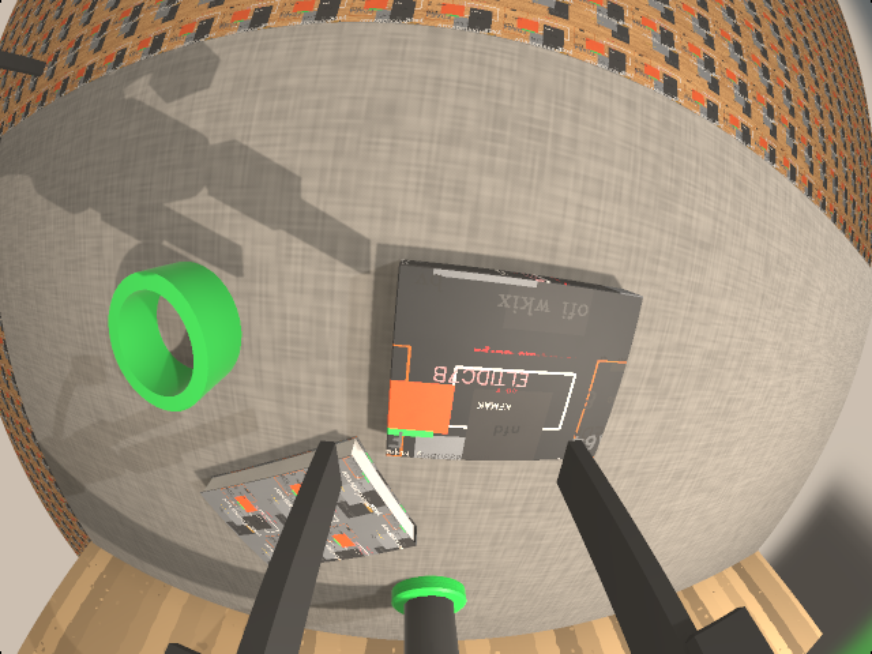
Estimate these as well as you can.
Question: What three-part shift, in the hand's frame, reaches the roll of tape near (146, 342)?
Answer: left by 0.230 m, up by 0.001 m and forward by 0.110 m

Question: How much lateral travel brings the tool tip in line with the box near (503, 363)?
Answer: right by 0.040 m

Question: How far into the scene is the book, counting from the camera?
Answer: 0.232 m

